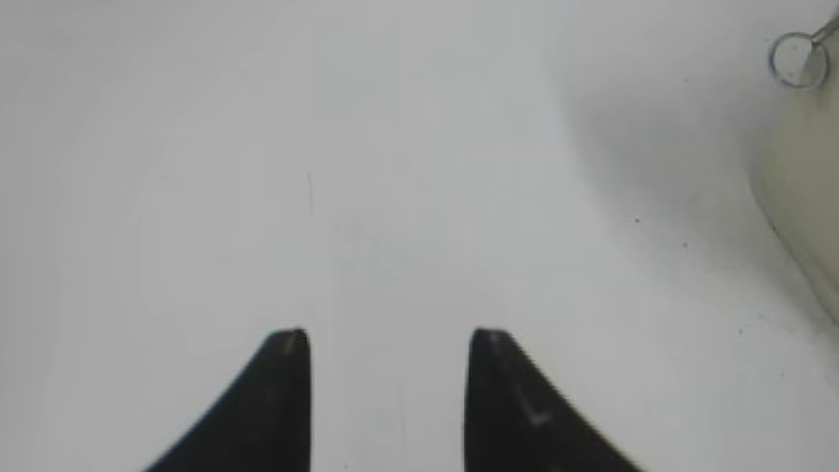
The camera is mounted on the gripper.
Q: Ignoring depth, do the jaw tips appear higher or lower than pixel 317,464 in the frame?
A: Higher
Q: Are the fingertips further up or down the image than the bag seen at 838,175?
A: Down
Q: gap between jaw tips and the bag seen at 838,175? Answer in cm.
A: Approx. 34.6 cm
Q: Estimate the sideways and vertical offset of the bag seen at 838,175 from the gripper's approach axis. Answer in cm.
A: Right: 22.0 cm, down: 6.7 cm
